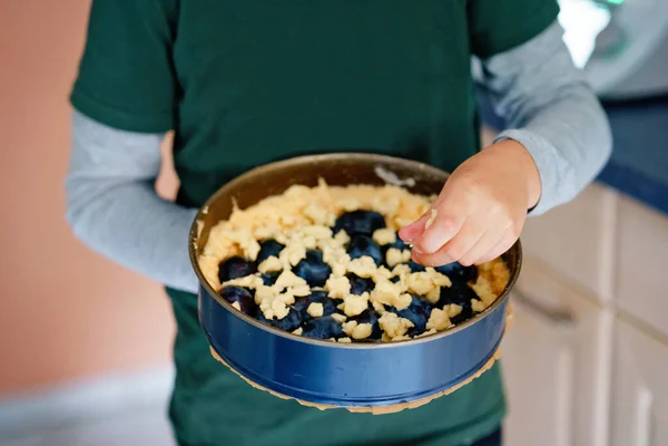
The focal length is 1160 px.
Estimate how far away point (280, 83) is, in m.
0.837
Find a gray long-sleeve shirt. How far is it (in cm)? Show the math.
Position in the image: (164, 223)
Edges: (70, 214), (600, 107)
Size in the image = sqrt((600 - 70)^2 + (214 - 107)^2) = 541 px
Real size ≈ 39.6 cm
Distance = focal length * real size / size in the image = 1160 * 39.6 / 541 = 84.9 cm
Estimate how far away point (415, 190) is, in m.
0.841
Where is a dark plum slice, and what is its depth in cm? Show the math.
Position in the image: (360, 223)
Edges: (334, 224), (384, 221)
Size in the image = sqrt((384 - 334)^2 + (224 - 221)^2) = 50 px
Real size ≈ 3.6 cm
Distance = focal length * real size / size in the image = 1160 * 3.6 / 50 = 83.5 cm
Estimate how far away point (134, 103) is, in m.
0.831
